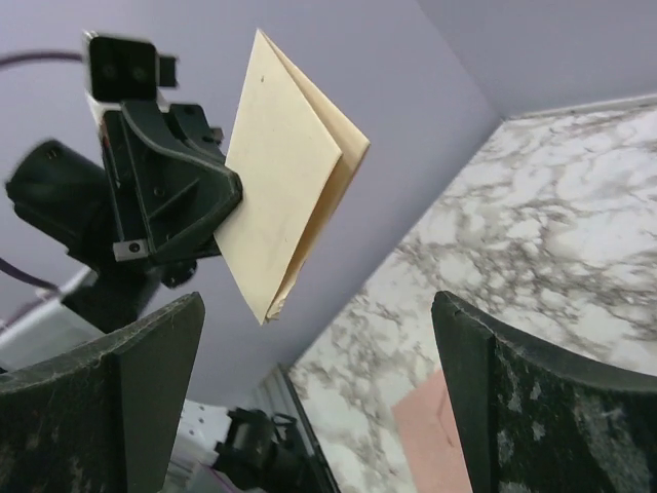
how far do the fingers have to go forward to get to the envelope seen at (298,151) Looks like 3.5cm.
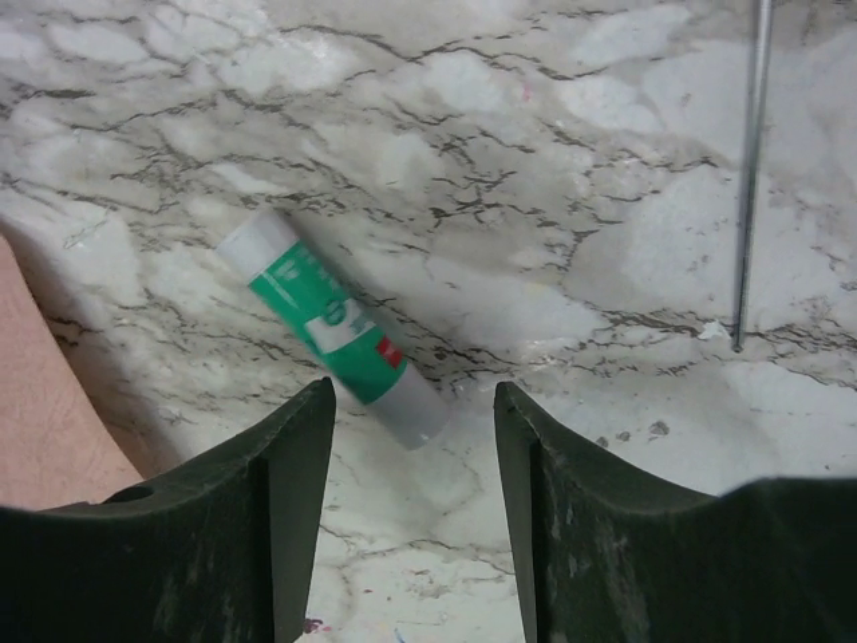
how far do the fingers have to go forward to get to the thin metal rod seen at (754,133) Looks like 5.1cm.
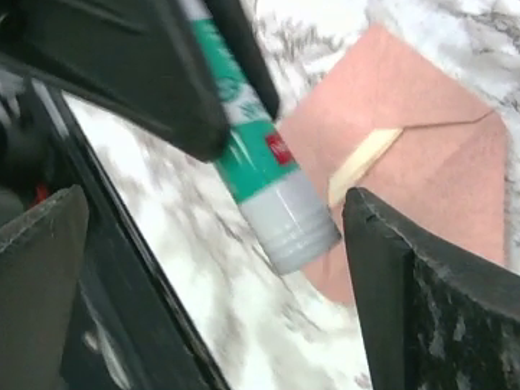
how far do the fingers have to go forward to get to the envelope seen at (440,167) Looks like 13.1cm.
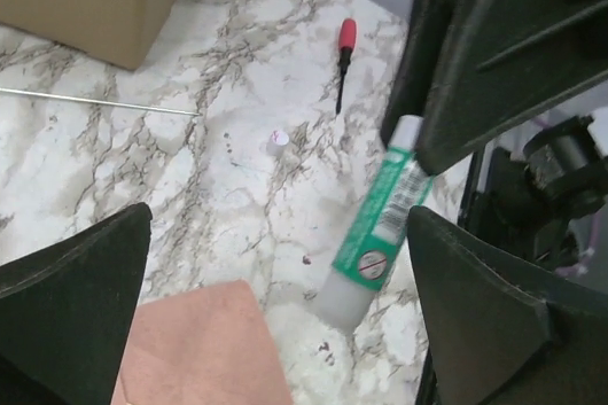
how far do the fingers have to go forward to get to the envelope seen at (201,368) Looks like 1.6cm.
